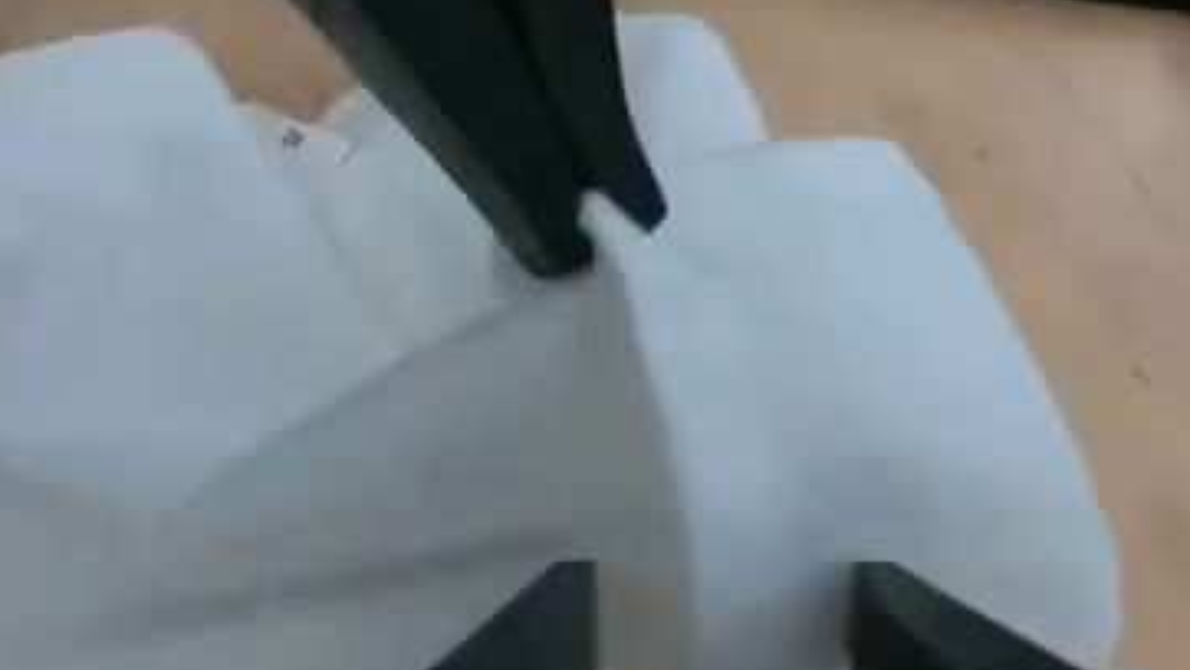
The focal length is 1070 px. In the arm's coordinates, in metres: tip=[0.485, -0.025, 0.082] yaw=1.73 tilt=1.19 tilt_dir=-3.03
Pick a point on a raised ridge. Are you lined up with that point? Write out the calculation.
Raised ridge: pixel (639, 293)
Going straight down, the gripper lands at: (727, 602)
Offset right in the picture ≈ -0.012 m
Offset up in the picture ≈ 0.018 m
Picture right, in the arm's axes = (cos(yaw), sin(yaw)) = (cos(1.73), sin(1.73)) = (-0.159, 0.987)
Picture up, in the arm's axes = (-sin(yaw), cos(yaw)) = (-0.987, -0.159)
Move = offset right × picture right + offset up × picture up = -0.012 × (-0.159, 0.987) + 0.018 × (-0.987, -0.159) = (-0.016, -0.015) m
Target = tip + move = (0.485, -0.025) + (-0.016, -0.015) = (0.469, -0.040) m
Distance to move = √((-0.016)² + (-0.015)²) = 0.022 m
Lined up (within 0.02 m)? 0.022 ≥ 0.02, so no
